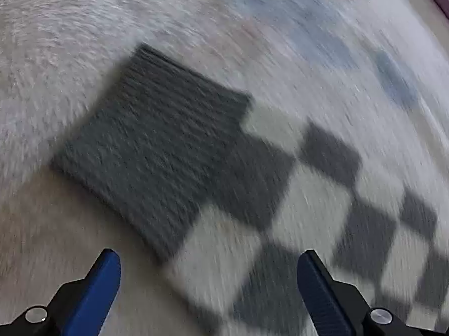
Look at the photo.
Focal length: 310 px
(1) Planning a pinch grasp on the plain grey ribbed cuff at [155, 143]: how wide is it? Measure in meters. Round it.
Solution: About 0.07 m.
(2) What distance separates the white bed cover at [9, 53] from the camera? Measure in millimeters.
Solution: About 132 mm.
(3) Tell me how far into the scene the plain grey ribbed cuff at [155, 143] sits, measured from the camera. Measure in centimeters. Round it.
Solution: About 14 cm.
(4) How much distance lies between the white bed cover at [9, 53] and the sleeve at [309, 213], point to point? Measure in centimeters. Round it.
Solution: About 19 cm.
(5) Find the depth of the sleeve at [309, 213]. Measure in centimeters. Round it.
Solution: About 16 cm.
